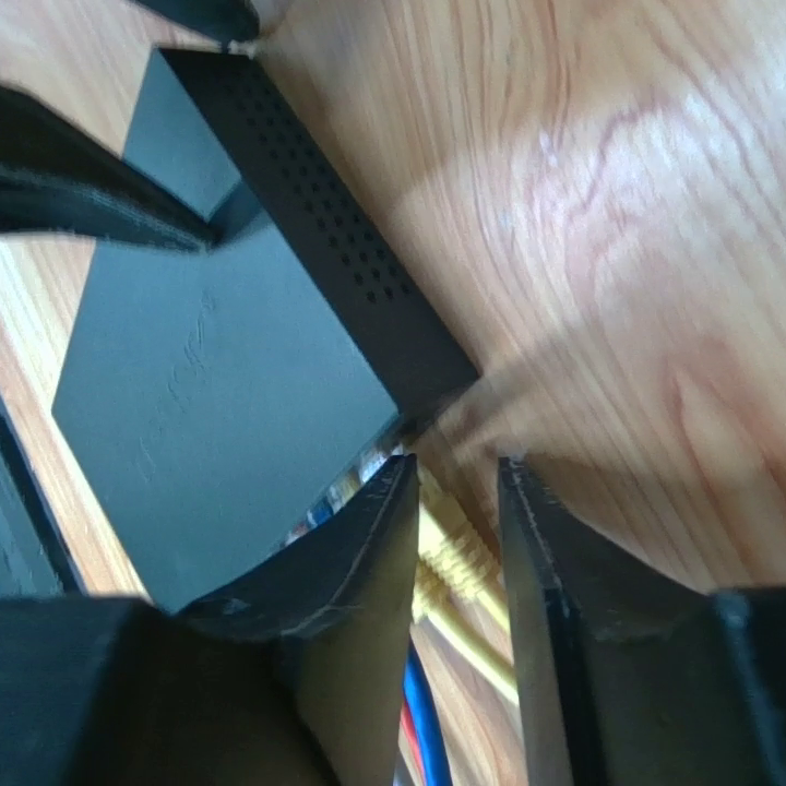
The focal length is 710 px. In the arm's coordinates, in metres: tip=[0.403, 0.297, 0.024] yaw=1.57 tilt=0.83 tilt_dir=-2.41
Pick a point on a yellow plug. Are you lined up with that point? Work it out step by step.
Yellow plug: at (454, 552)
Going straight down, the gripper lands at: (488, 458)
Gap right in the picture ≈ -0.004 m
Gap up in the picture ≈ -0.022 m
Picture right, in the arm's axes = (cos(yaw), sin(yaw)) = (cos(1.57), sin(1.57)) = (0.001, 1.000)
Picture up, in the arm's axes = (-sin(yaw), cos(yaw)) = (-1.000, 0.001)
Move = gap right × picture right + gap up × picture up = -0.004 × (0.001, 1.000) + (-0.022) × (-1.000, 0.001) = (0.022, -0.004) m
Goal = tip + move = (0.403, 0.297) + (0.022, -0.004) = (0.425, 0.293) m
Distance to move = √(0.022² + (-0.004)²) = 0.022 m
Lined up (within 0.02 m)? 0.022 ≥ 0.02, so no
